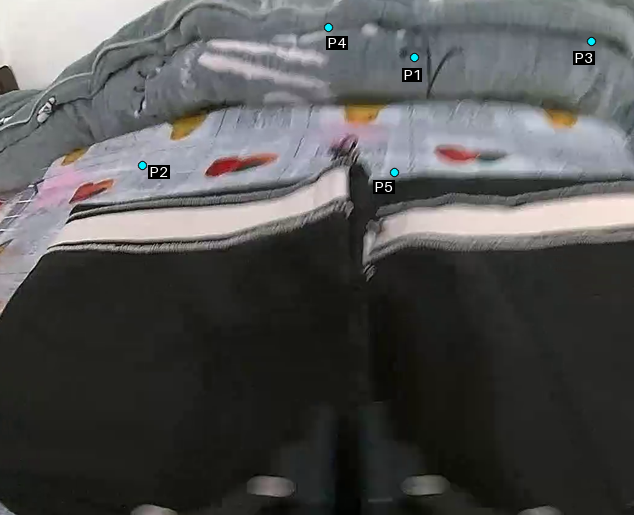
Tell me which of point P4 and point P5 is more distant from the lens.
point P4

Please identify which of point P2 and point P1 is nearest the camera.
point P1

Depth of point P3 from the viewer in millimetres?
289 mm

